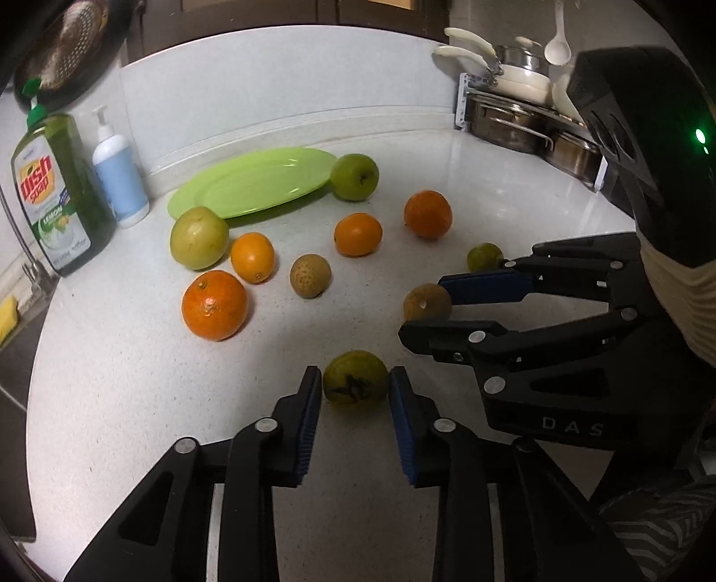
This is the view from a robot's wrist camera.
Tell me which of point x=565, y=218 and point x=398, y=495 is more distant from the lens.
point x=565, y=218
Now find how far point x=398, y=495 is from point x=174, y=167. Report lengths in millimetres.
490
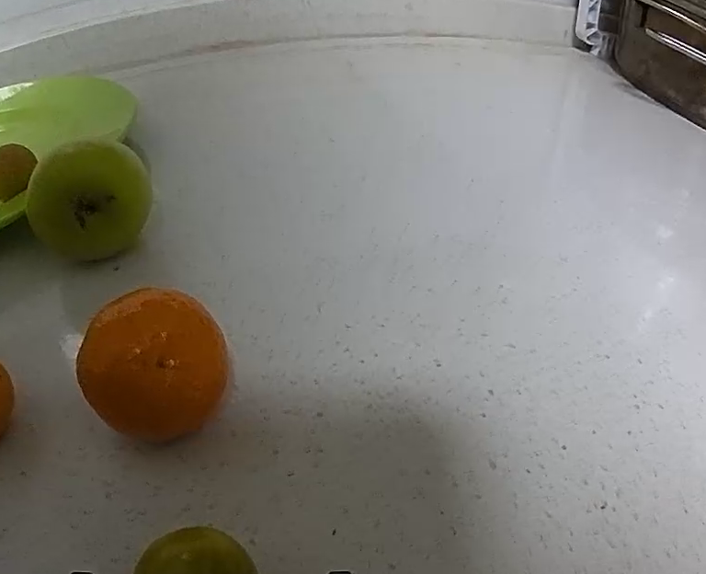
Tell me which of point x=236, y=348 and point x=586, y=151 is more distant from the lens.
point x=586, y=151
Now find how far point x=451, y=263 is from point x=381, y=153. Report lengths in millimetres.
94
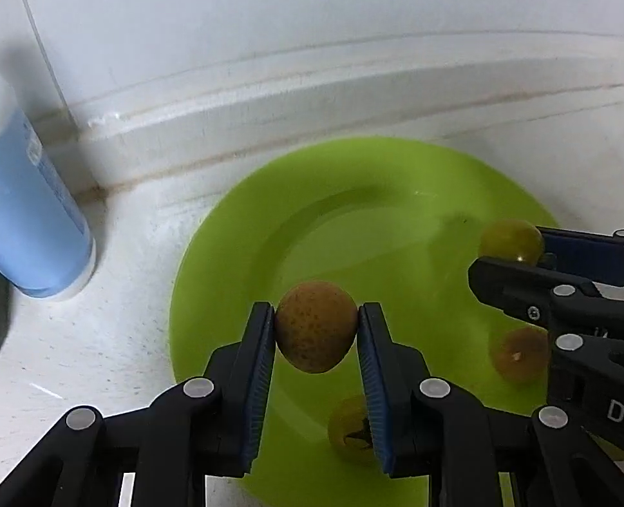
Tell me which of point x=347, y=505 and point x=203, y=250 is more distant from the lens.
point x=203, y=250
Now find how far point x=617, y=156 is from point x=347, y=505. Report lengths in millimetres.
348
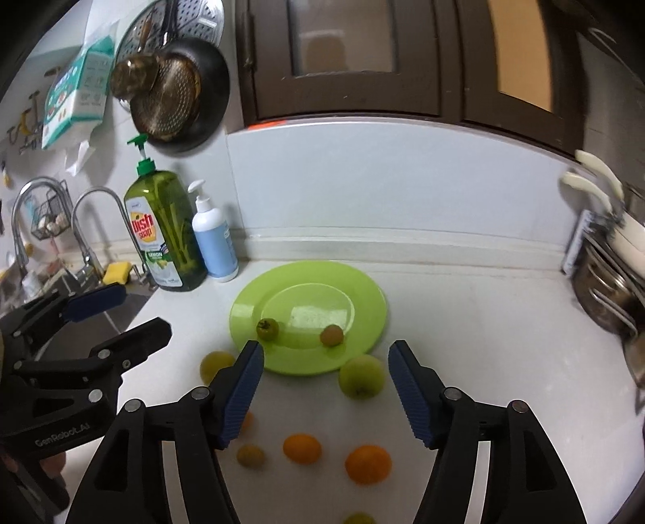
Tell me which of point x=366, y=203 and point x=278, y=410 is more distant from the lens.
point x=366, y=203
Now find how far point x=278, y=410 is from point x=379, y=306. Report lengths in millimetres.
189
